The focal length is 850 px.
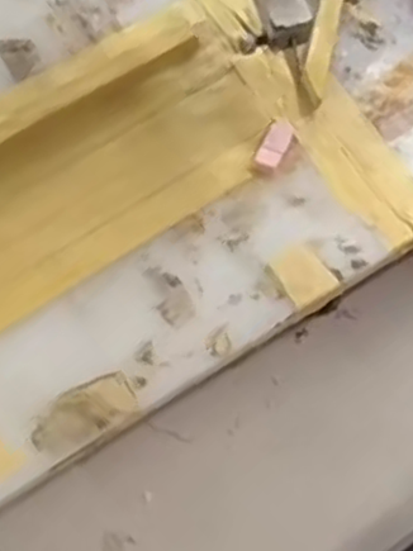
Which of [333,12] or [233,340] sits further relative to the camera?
[333,12]

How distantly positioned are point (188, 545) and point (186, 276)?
0.118 metres

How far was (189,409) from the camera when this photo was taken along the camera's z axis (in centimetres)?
38.9

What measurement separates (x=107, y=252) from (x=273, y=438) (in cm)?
11.5

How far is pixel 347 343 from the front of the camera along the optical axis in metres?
0.403

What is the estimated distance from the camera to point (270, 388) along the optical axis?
39.5 centimetres

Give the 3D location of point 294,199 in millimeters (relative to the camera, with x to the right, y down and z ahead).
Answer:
(36, -32, 356)

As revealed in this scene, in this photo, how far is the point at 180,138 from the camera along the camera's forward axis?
0.360m

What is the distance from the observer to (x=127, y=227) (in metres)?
0.348

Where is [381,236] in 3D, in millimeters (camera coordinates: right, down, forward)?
(71, -16, 352)

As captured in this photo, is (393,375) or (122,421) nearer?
(122,421)

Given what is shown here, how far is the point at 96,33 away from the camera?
374 millimetres

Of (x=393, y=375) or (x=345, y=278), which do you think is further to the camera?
(x=393, y=375)

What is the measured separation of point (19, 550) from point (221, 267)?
0.492 feet

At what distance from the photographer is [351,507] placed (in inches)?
14.96

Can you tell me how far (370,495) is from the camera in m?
0.382

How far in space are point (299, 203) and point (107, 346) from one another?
9.9 centimetres

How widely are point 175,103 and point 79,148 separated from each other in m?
0.046

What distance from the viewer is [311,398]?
39.4 centimetres

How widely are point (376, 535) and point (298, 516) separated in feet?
0.113

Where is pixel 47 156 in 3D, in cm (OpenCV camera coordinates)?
(-6.7, -5.0, 35.5)
